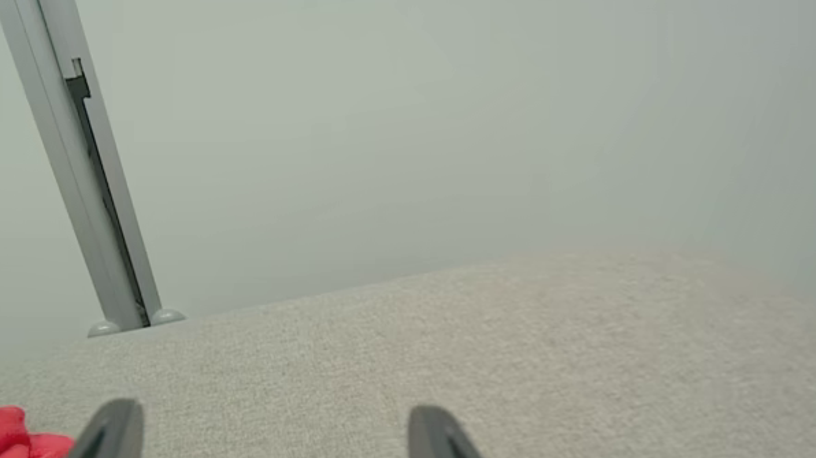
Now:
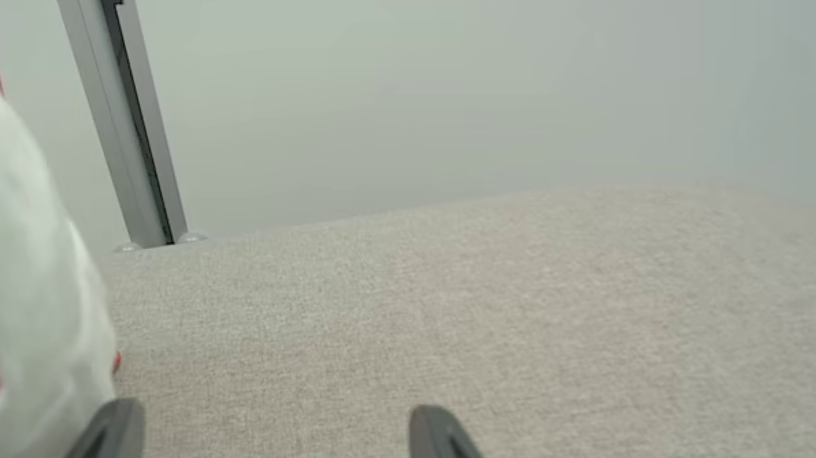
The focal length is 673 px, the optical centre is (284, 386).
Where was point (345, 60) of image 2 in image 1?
[307, 141]
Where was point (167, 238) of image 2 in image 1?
[142, 320]
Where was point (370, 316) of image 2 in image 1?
[332, 399]
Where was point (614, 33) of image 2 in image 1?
[561, 104]
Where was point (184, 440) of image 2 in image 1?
out of view
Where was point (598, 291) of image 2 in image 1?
[553, 365]
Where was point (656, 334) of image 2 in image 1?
[610, 407]
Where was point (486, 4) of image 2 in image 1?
[438, 84]
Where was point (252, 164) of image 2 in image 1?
[222, 242]
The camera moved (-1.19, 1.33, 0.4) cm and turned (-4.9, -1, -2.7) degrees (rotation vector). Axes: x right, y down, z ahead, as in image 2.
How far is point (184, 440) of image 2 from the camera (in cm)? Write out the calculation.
Match in image 1: out of view, so can't triangulate
Estimated depth ≈ 25.7 cm
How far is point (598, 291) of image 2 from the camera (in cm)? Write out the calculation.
Match in image 1: (553, 365)
Lens distortion: small
With the camera's turn undone = (553, 365) rotated by (4.9, 1, 2.7) degrees = (570, 320)
Shift in y = 320 − 291 = 29 px
Pixels from centre = 320 − 386 = -66 px
Depth = (focal length × move down − pixels from centre × move ahead) ÷ shift = (673 × 1.33 − (-66) × 0.4) ÷ 29 = (895.09 − (-26.4)) ÷ 29 = 921.49 ÷ 29 = 31.8 cm
